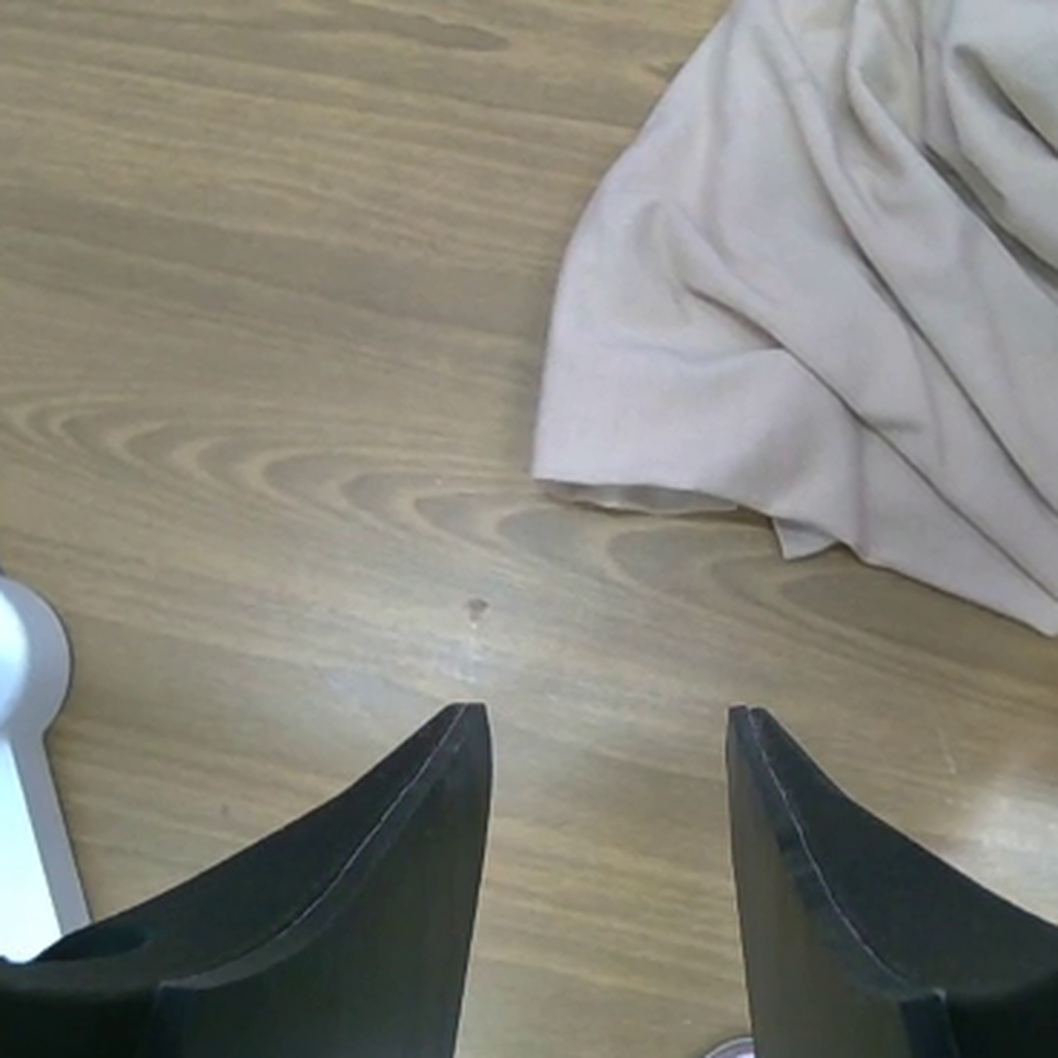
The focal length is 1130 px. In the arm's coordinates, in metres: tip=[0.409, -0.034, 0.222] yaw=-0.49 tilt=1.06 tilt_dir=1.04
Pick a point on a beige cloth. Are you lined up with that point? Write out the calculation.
Beige cloth: at (961, 268)
Going straight down, the gripper lands at: (597, 773)
Error right in the image ~ 0.112 m
Error up in the image ~ 0.151 m
Image right, in the arm's axes = (cos(yaw), sin(yaw)) = (cos(-0.49), sin(-0.49)) = (0.882, -0.471)
Image up, in the arm's axes = (-sin(yaw), cos(yaw)) = (0.471, 0.882)
Move = error right * image right + error up * image up = 0.112 * (0.882, -0.471) + 0.151 * (0.471, 0.882) = (0.170, 0.080) m
Target = tip + move = (0.409, -0.034) + (0.170, 0.080) = (0.579, 0.046) m
Distance to move = sqrt(0.170**2 + 0.080**2) = 0.188 m
Lined up (within 0.02 m)? 0.188 >= 0.02, so no
